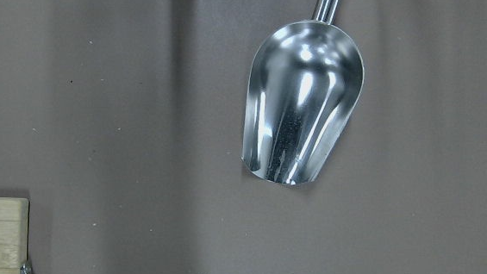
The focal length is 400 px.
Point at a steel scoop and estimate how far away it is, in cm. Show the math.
Location: (302, 114)
Edges: (257, 51), (364, 71)
Apparent span = √((364 - 257)² + (71 - 51)²) = 109 px
Physical span ≈ 9.3 cm
Distance from the camera = focal length × physical span / apparent span = 400 × 9.3 / 109 = 34.1 cm
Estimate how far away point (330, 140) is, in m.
0.357
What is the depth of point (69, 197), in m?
0.393
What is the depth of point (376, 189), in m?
0.378
